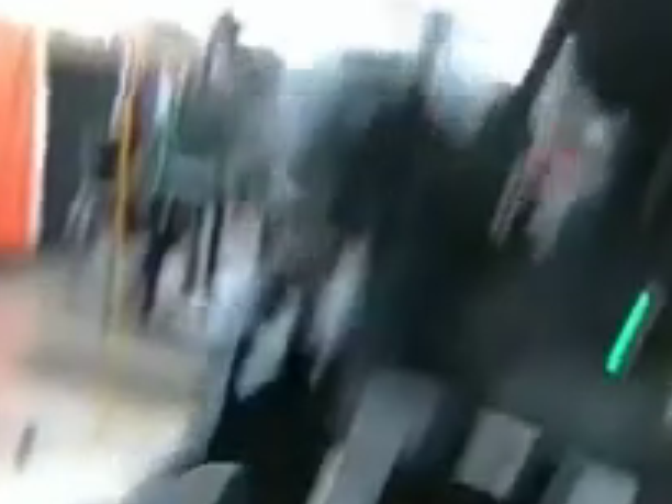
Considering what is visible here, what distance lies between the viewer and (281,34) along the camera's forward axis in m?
5.58

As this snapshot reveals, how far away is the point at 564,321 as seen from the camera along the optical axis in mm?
239

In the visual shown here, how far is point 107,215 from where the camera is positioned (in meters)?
5.87

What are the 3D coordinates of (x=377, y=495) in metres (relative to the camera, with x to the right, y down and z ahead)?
(0.008, 0.047, 0.204)

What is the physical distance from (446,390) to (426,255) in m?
0.03

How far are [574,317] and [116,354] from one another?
557.5cm

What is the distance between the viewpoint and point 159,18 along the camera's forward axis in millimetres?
5642

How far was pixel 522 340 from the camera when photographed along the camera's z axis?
0.771ft

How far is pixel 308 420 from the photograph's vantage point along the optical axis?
27.0 centimetres

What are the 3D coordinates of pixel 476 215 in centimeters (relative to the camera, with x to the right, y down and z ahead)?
(3.2, -0.8, 23.7)

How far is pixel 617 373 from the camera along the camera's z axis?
23.6cm

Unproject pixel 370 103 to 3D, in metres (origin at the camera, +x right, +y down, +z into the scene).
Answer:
(0.008, -0.031, 0.226)

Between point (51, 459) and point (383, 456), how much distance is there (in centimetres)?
411.7

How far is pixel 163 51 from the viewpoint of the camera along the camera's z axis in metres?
5.71

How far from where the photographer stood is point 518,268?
23.9cm
